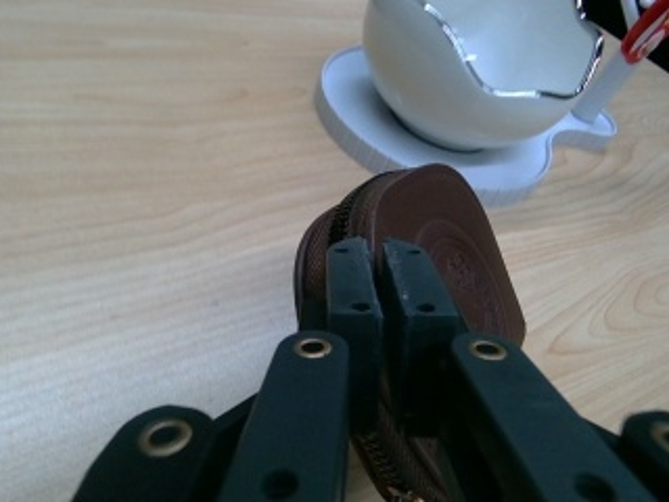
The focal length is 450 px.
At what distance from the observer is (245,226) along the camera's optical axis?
218 millimetres

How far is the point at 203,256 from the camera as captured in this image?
0.660 feet

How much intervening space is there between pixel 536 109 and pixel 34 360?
254 millimetres

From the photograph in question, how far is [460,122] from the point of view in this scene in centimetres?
24.9

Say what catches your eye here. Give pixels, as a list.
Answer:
- brown pouch (450, 229)

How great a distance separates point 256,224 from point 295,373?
161mm

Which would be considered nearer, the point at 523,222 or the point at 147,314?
the point at 147,314

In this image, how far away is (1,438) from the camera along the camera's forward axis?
0.452 feet

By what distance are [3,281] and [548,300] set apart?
251 millimetres

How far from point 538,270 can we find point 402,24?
0.496 ft

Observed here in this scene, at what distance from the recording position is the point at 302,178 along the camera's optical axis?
0.251 metres

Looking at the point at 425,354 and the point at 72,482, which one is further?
the point at 72,482

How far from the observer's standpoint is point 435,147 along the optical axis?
28.3 cm

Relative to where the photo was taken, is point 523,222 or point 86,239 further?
point 523,222

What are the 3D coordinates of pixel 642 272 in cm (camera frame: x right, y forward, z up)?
(18.8, 27.8, -1.3)

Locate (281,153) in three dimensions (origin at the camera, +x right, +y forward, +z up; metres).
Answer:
(-0.031, 0.260, 0.056)

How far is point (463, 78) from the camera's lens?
225 mm

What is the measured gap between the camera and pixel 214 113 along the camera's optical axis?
26.7 centimetres
